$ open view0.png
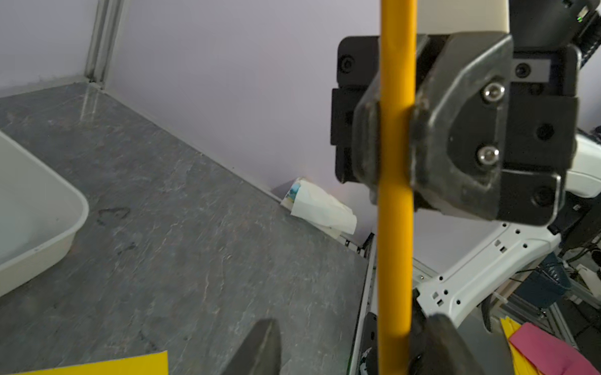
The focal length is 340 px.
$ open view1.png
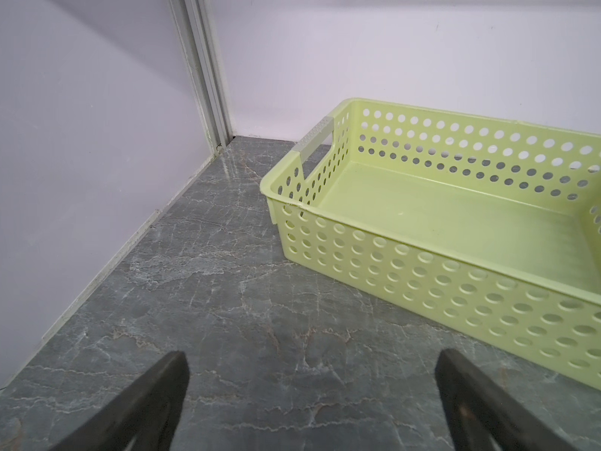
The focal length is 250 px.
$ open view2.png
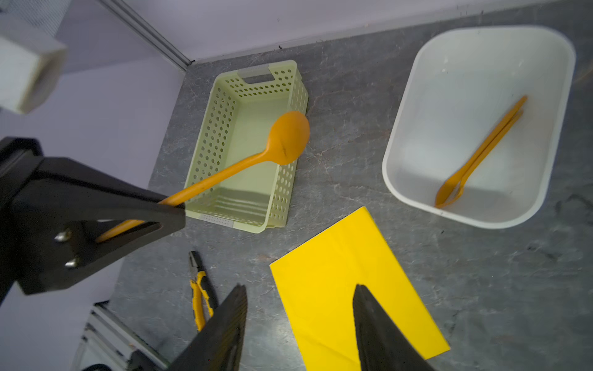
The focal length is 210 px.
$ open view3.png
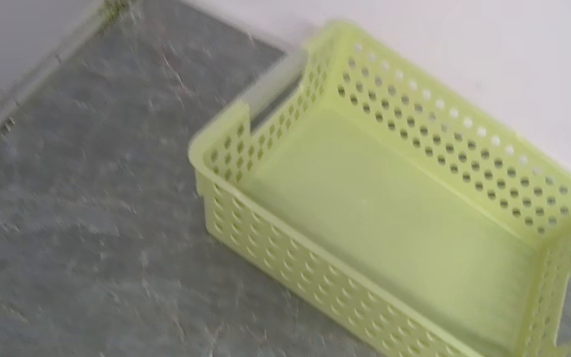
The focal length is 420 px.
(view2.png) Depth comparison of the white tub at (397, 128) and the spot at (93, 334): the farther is the spot at (93, 334).
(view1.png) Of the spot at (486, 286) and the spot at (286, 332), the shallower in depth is the spot at (486, 286).
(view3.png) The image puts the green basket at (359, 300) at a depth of 27.1 cm.
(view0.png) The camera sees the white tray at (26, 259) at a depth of 40.8 cm.
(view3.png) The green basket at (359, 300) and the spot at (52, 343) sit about 19.5 cm from each other.
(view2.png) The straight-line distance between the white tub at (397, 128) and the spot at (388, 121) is 7.9 cm.
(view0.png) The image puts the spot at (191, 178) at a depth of 69.2 cm.
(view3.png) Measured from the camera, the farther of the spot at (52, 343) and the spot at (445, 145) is the spot at (445, 145).
